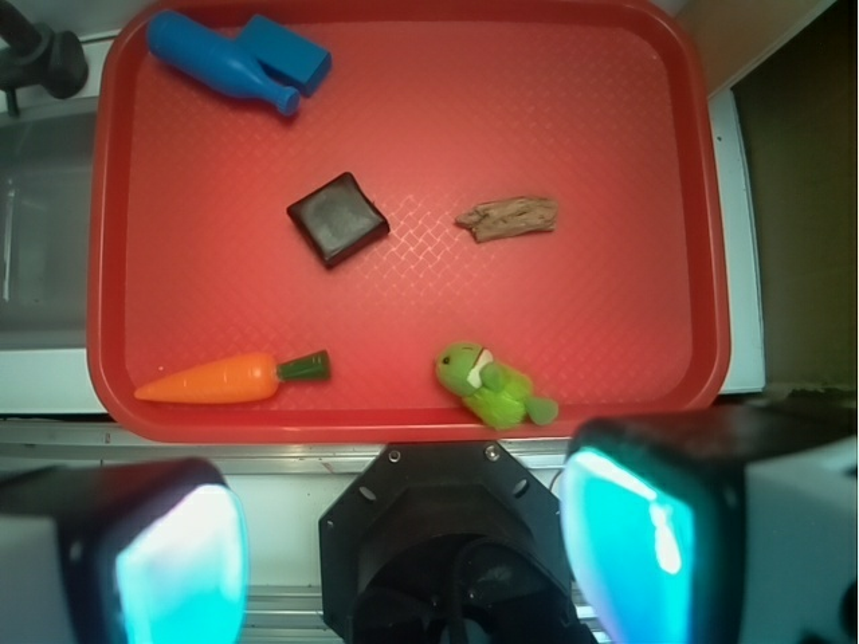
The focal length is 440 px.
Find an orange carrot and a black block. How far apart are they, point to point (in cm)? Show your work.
Orange carrot: pixel (230, 380), depth ≈ 26.7 cm
Black block: pixel (337, 219), depth ≈ 26.8 cm
Difference across the image ≈ 11.7 cm
Depth difference = 26.8 - 26.7 = 0.1 cm
Distance = sqrt(difference across the image^2 + depth difference^2) = sqrt(11.7^2 + 0.1^2) = 11.7 cm
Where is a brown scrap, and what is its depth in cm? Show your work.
Position in the image: (509, 219)
Edges: (457, 226), (557, 210)
Size in the image = sqrt((557 - 457)^2 + (226 - 210)^2) = 101 px
Physical size ≈ 6.5 cm
Depth = focal length * physical size / size in the image = 440 * 6.5 / 101 = 28.3 cm
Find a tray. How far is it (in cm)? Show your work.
Position in the image: (604, 134)
Edges: (91, 222), (720, 222)
Size in the image = 720 - 91 = 629 px
Physical size ≈ 41.7 cm
Depth = focal length * physical size / size in the image = 440 * 41.7 / 629 = 29.2 cm
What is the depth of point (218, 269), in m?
0.287
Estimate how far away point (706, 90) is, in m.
0.297
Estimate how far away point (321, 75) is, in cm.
29.2
